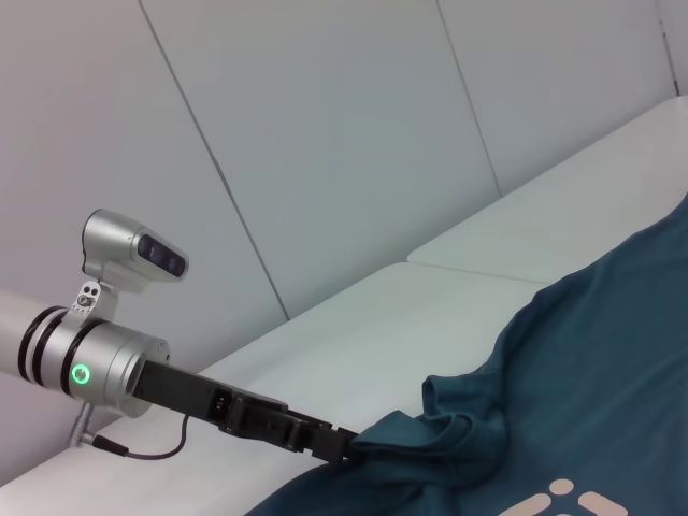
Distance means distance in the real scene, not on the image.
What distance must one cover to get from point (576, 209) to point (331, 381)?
15.10 inches

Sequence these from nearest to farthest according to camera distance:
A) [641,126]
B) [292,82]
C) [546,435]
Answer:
[546,435] → [292,82] → [641,126]

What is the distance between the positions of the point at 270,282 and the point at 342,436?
0.472 metres

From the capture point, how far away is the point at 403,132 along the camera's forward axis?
3.041 ft

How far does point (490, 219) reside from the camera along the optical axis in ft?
2.967

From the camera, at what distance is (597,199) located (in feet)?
2.642

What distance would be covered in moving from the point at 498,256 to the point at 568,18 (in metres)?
0.464

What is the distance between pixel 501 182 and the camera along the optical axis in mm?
1010

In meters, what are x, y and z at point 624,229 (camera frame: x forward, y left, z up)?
(0.687, -0.287, 0.033)

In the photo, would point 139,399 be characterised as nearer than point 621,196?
Yes

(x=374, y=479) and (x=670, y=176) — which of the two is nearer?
(x=374, y=479)

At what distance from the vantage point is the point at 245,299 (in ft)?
2.853

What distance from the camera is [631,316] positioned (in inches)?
20.34

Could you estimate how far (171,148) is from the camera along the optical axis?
2.621 ft

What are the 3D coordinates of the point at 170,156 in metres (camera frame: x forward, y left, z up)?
(0.800, 0.219, 0.128)

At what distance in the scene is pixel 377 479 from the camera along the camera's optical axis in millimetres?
428

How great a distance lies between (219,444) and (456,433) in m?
0.282

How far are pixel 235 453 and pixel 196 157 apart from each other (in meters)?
0.390

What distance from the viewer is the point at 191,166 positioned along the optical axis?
2.667ft

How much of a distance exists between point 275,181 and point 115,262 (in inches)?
16.68

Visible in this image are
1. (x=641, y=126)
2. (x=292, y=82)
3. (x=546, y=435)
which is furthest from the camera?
(x=641, y=126)

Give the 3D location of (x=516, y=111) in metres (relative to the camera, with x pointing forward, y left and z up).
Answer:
(0.997, -0.254, 0.228)
